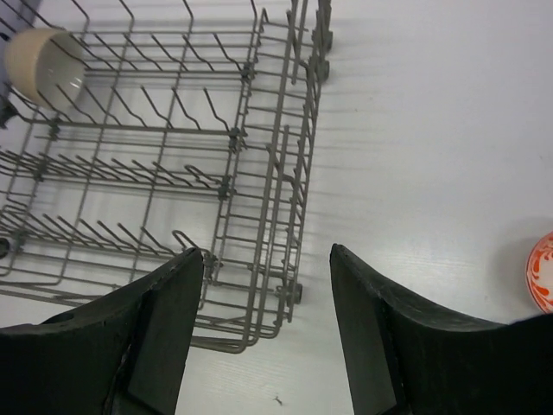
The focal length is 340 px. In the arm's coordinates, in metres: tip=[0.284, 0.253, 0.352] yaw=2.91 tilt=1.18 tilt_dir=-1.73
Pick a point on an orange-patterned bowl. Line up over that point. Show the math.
Orange-patterned bowl: pixel (540, 261)
Where the gripper would land: (319, 295)
Error right in the picture ≈ 0.264 m
Error up in the picture ≈ 0.031 m
Picture right, in the arm's axes = (cos(yaw), sin(yaw)) = (cos(2.91), sin(2.91)) = (-0.973, 0.230)
Picture up, in the arm's axes = (-sin(yaw), cos(yaw)) = (-0.230, -0.973)
Move = error right · picture right + error up · picture up = 0.264 · (-0.973, 0.230) + 0.031 · (-0.230, -0.973) = (-0.264, 0.031) m
New position = tip + move = (0.284, 0.253) + (-0.264, 0.031) = (0.020, 0.284) m
Length of the move = √((-0.264)² + 0.031²) = 0.266 m
Already lined up (within 0.02 m)? 0.266 ≥ 0.02, so no
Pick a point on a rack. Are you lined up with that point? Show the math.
Rack: pixel (191, 123)
Where the gripper would land: (319, 295)
Error right in the picture ≈ -0.181 m
Error up in the picture ≈ 0.256 m
Picture right, in the arm's axes = (cos(yaw), sin(yaw)) = (cos(2.91), sin(2.91)) = (-0.973, 0.230)
Picture up, in the arm's axes = (-sin(yaw), cos(yaw)) = (-0.230, -0.973)
Move = error right · picture right + error up · picture up = -0.181 · (-0.973, 0.230) + 0.256 · (-0.230, -0.973) = (0.117, -0.291) m
New position = tip + move = (0.284, 0.253) + (0.117, -0.291) = (0.401, -0.038) m
Length of the move = √(0.117² + (-0.291)²) = 0.314 m
Lined up (within 0.02 m)? 0.314 ≥ 0.02, so no
